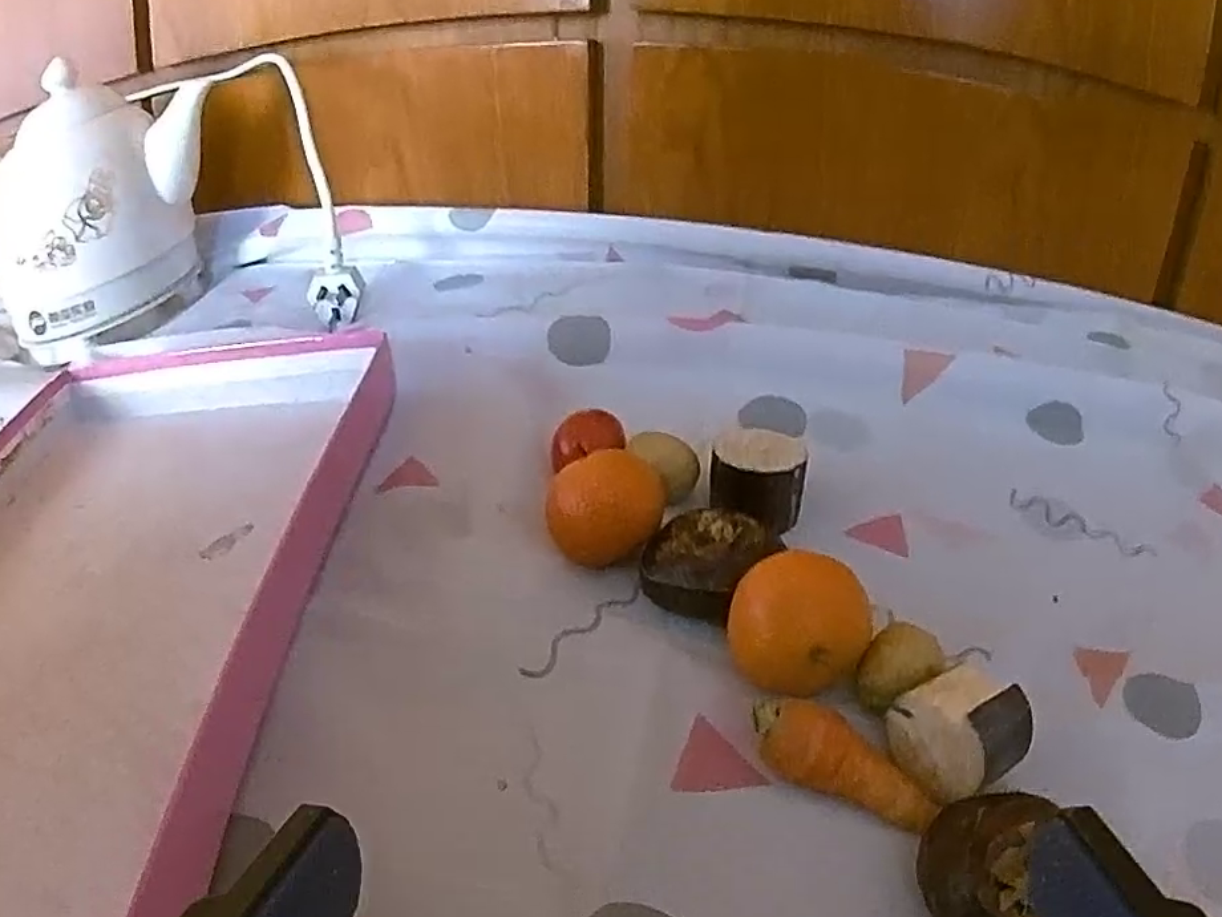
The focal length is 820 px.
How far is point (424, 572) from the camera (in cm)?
25.8
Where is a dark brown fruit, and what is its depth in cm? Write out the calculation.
Location: (705, 558)
Opposite edges: (666, 611), (738, 512)
Apparent size = sqrt((738 - 666)^2 + (611 - 512)^2) = 122 px
Actual size: about 3.8 cm
Distance from the camera = focal length * actual size / apparent size = 820 * 3.8 / 122 = 25.5 cm
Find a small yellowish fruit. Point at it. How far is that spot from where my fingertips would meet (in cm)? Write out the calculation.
Where the fingertips would meet: pixel (698, 792), depth: about 12.9 cm
Small yellowish fruit: pixel (898, 658), depth: about 22.0 cm
Forward = object depth - fingertip depth = 22.0 - 12.9 = 9.1 cm
Right of the fingertips: about 5.6 cm
Down from the fingertips: about -1.1 cm
Total distance = sqrt(forward^2 + right^2 + down^2) = sqrt(9.1^2 + 5.6^2 + (-1.1)^2) = 10.7 cm
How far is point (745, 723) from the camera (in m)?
0.223
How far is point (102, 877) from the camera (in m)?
0.155
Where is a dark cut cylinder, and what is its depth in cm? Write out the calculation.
Location: (759, 472)
Opposite edges: (708, 467), (804, 489)
Apparent size = sqrt((804 - 708)^2 + (489 - 467)^2) = 98 px
Actual size: about 3.5 cm
Distance from the camera = focal length * actual size / apparent size = 820 * 3.5 / 98 = 29.3 cm
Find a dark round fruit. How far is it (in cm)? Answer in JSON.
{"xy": [984, 877], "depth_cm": 16.5}
